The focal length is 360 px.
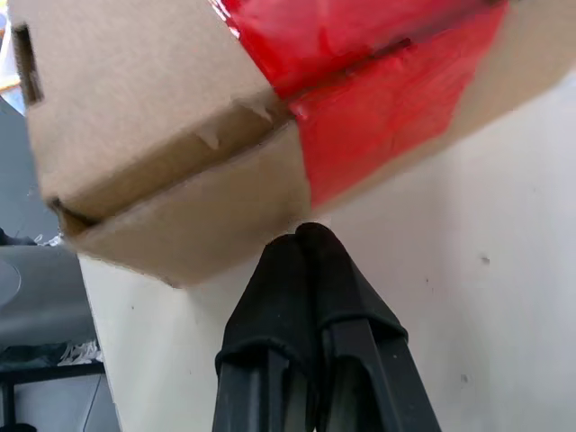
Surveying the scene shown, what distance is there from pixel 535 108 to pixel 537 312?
2.51 inches

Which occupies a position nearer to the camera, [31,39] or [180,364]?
[31,39]

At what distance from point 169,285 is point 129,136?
0.210ft

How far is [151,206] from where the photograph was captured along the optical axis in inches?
2.42

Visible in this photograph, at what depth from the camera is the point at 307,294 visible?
0.065 meters

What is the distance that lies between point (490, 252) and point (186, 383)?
0.302 feet

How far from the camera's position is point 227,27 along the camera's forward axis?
67 millimetres

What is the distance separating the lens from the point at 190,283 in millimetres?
109

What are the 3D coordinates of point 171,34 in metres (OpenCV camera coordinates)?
(-0.020, -0.033, 0.067)

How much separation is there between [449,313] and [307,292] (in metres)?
0.049

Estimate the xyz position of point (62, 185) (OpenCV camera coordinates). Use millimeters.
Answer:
(-35, -4, 58)

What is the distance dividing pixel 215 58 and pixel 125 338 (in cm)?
9.0

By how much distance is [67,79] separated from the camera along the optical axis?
0.226 feet

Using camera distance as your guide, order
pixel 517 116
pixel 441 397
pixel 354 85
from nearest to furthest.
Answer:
pixel 354 85, pixel 441 397, pixel 517 116

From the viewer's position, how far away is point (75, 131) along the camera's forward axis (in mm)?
62

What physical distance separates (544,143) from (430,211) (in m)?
0.041

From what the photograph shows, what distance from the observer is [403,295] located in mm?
96

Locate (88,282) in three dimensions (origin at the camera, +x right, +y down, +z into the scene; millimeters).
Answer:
(-64, 24, 121)

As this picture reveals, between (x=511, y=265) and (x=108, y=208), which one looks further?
(x=511, y=265)

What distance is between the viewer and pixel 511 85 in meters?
0.095

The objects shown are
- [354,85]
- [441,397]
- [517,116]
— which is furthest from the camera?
[517,116]

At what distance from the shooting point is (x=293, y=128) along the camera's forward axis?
0.200 ft
